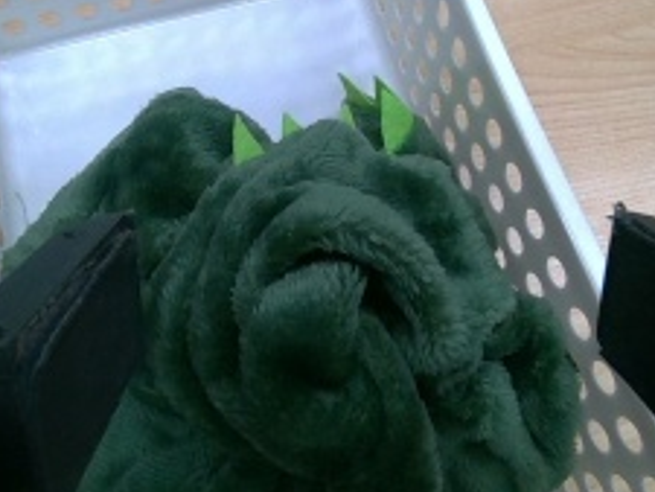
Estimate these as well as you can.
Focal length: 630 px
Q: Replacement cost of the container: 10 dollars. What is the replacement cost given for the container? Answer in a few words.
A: 10 dollars
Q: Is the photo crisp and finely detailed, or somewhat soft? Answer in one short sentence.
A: The photo is somewhat soft and lacks fine detail.
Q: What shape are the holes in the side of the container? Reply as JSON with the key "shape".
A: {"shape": "round"}
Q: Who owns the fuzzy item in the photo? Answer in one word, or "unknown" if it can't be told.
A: Unknown
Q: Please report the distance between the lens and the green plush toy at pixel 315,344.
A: 11.7 centimeters
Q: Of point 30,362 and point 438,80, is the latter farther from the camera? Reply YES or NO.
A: YES
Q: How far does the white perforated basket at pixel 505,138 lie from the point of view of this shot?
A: 17.5 centimeters
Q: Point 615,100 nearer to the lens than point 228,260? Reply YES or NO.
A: NO
